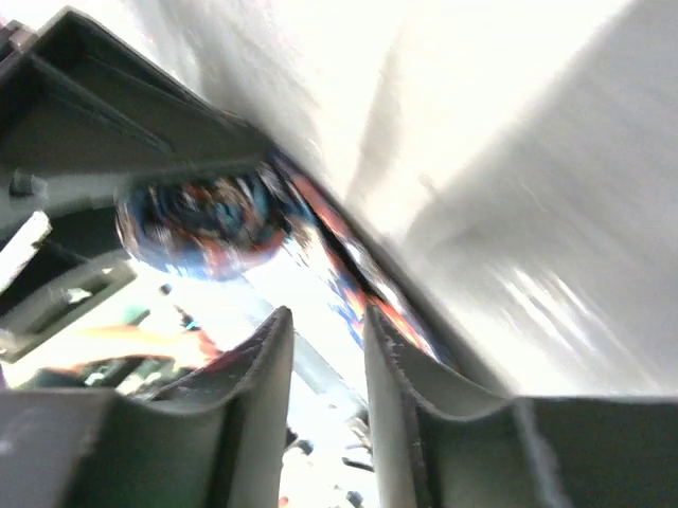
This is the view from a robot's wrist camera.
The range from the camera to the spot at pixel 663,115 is 6.4 cm.
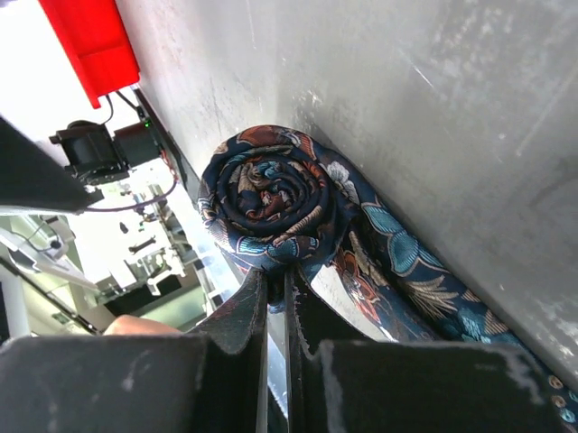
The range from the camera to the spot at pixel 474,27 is 7.0 cm.
